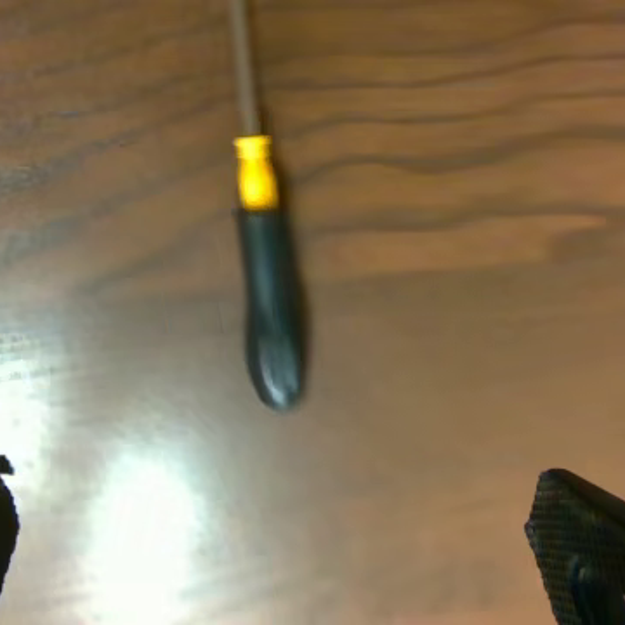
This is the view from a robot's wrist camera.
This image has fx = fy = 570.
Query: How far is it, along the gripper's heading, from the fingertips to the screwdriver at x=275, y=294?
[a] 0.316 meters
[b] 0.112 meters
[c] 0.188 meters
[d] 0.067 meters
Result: b
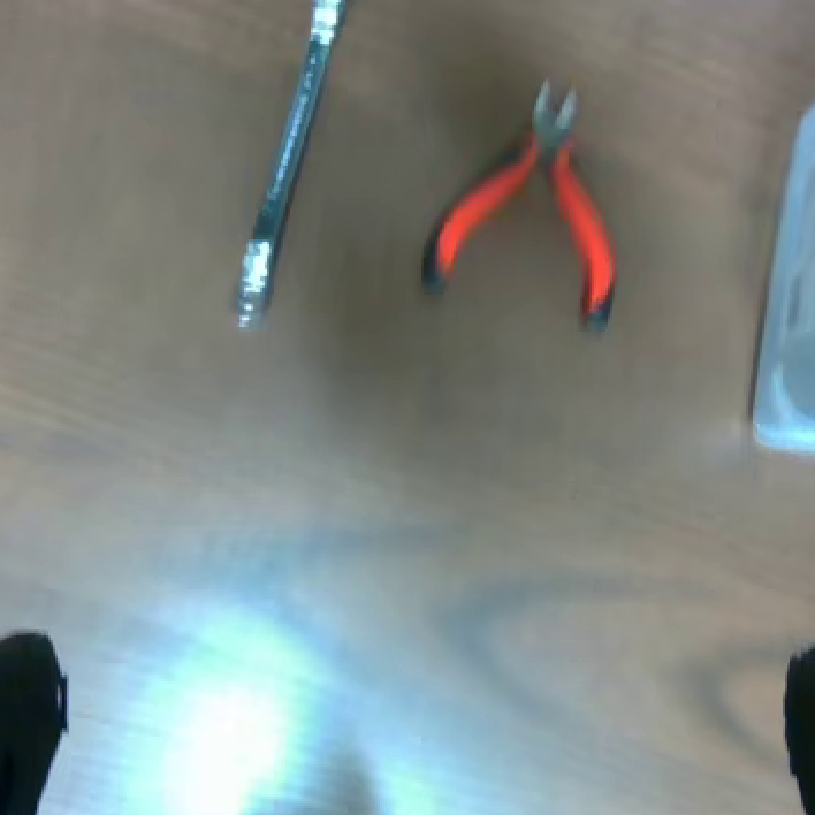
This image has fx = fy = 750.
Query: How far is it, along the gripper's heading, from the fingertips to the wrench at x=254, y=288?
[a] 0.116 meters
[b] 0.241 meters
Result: b
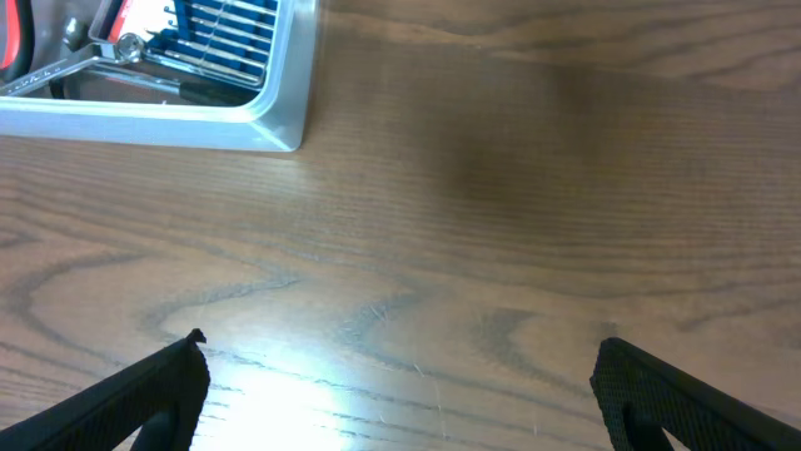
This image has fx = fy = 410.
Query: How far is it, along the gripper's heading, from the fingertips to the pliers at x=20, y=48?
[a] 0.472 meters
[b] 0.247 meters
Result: b
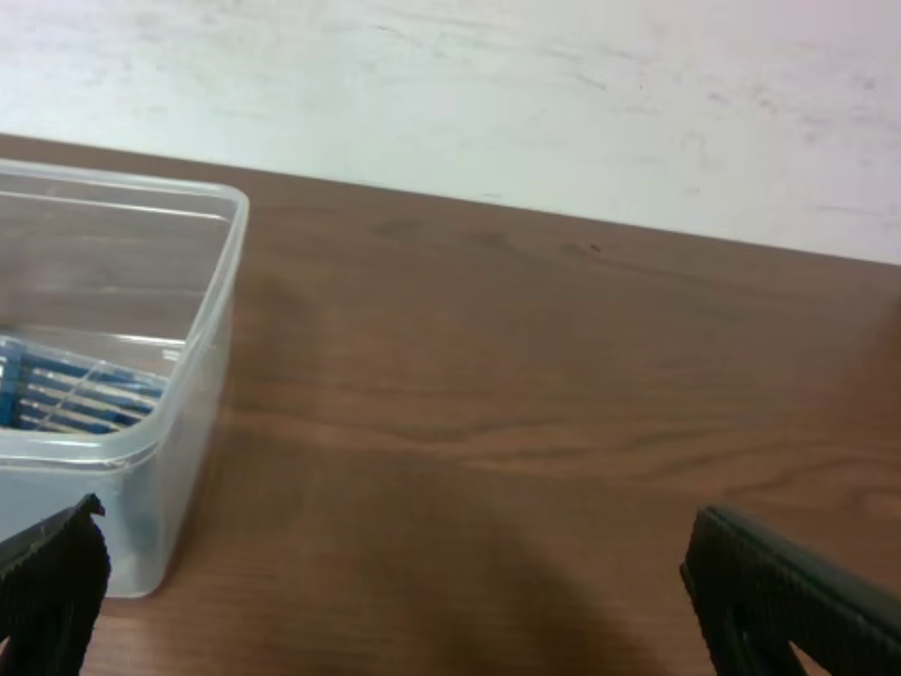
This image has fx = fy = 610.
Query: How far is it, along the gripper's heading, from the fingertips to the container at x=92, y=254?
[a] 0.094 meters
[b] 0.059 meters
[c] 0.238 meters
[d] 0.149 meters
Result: c
